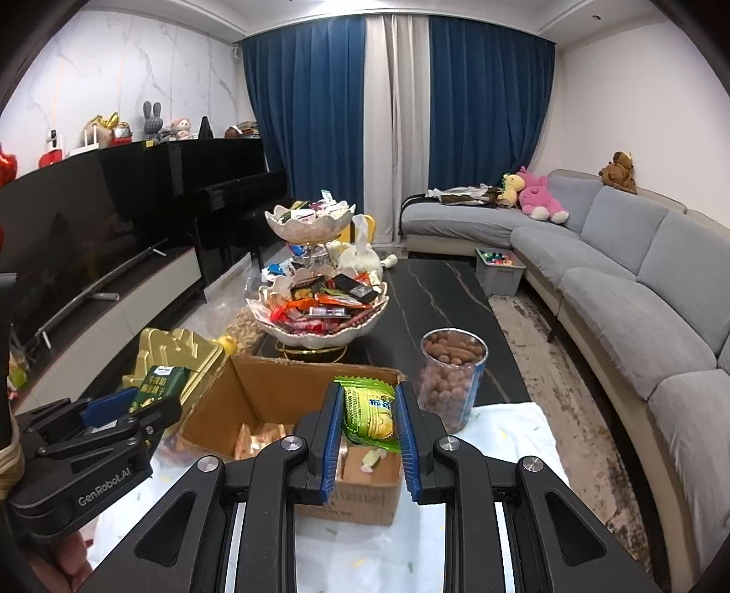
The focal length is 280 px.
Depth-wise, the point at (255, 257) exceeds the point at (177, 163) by 3.4 ft.
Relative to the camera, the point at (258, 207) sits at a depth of 6.4 ft.
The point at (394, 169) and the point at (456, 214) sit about 2.8 ft from each other.
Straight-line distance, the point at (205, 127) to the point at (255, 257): 4.0 ft.
